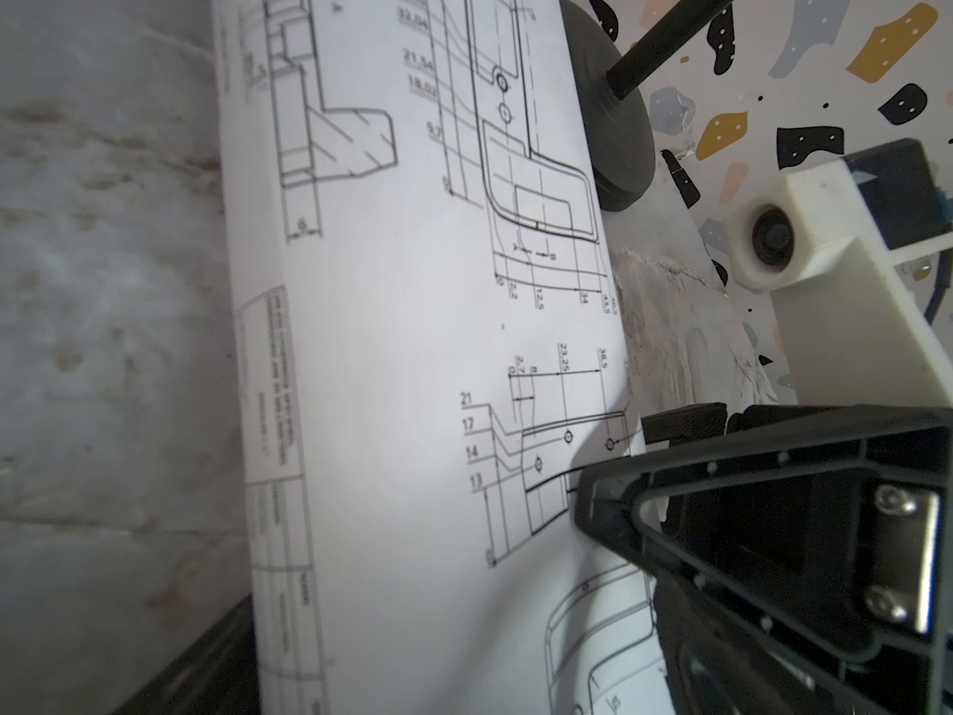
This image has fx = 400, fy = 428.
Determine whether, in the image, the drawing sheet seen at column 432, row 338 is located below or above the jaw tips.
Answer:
above
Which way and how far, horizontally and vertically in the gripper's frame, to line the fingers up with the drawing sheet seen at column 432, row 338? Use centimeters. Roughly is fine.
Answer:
1 left / 6 up
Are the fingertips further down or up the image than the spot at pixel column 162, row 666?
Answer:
up
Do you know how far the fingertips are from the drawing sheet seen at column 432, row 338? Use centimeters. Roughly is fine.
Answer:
6
